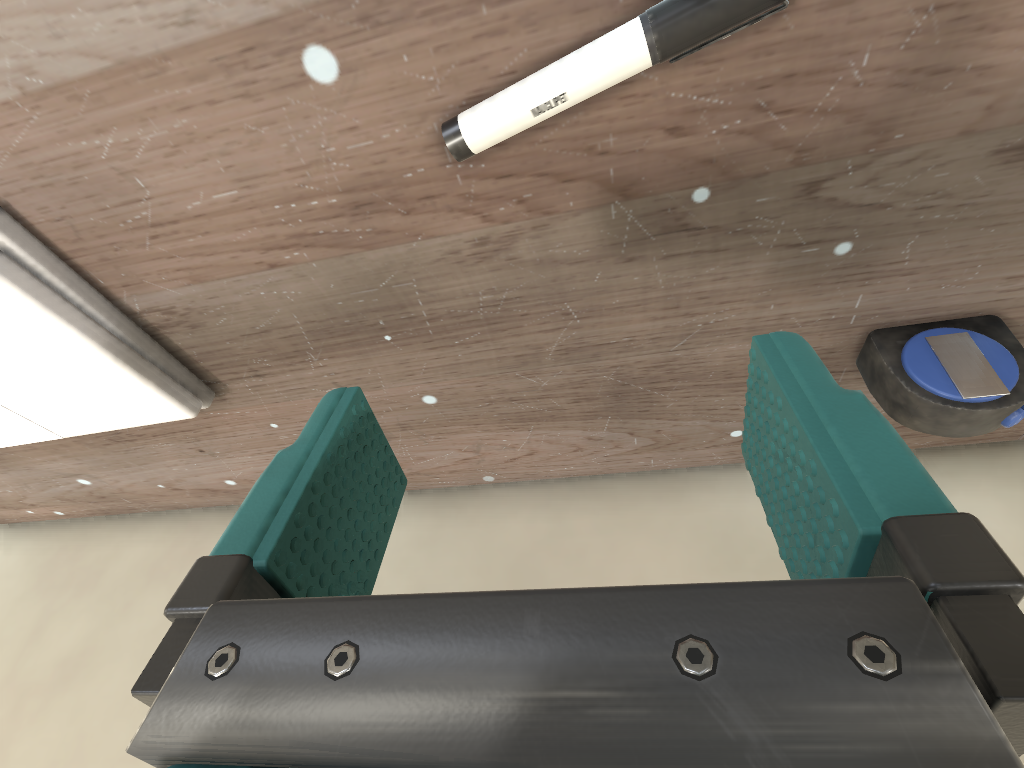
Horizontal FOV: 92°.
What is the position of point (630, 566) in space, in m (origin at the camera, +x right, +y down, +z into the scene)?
(0.103, 0.158, 0.430)

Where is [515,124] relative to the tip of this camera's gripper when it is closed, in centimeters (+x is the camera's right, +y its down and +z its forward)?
(-0.9, -11.6, 7.2)

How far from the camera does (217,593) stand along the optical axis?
3.26 inches

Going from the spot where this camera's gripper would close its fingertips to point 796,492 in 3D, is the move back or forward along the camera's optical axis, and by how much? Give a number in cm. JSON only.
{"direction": "back", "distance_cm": 3.9}

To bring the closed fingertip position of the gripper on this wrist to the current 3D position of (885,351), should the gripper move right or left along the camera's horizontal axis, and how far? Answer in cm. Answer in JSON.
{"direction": "right", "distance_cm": 21.7}

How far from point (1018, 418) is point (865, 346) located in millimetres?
81

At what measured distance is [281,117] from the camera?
0.220 meters

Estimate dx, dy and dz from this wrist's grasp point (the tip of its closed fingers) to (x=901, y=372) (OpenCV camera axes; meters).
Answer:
(0.218, -0.016, 0.160)

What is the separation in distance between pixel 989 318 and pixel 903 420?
79 mm

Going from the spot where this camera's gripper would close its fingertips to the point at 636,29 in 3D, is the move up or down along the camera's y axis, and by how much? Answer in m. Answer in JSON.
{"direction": "up", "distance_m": 0.137}

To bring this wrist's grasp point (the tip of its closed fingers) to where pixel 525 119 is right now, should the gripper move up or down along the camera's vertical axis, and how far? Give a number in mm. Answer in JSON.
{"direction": "up", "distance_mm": 117}

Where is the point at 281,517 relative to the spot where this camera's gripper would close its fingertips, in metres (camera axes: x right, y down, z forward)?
(-0.056, 0.017, -0.034)

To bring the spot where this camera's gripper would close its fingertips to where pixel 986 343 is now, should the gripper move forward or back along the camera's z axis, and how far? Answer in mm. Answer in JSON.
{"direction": "forward", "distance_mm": 155}

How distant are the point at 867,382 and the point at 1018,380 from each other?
0.068 metres

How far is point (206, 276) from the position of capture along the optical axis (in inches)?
11.62

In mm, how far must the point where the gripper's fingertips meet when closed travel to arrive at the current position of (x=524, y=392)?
249

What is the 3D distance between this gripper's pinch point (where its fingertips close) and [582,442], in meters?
0.313

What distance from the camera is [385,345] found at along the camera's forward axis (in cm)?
34.0

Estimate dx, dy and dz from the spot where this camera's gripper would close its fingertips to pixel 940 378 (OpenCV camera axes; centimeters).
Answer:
(23.2, -1.2, 15.0)

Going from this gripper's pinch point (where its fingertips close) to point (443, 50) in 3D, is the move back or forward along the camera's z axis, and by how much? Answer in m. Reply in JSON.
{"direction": "forward", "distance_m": 0.066}
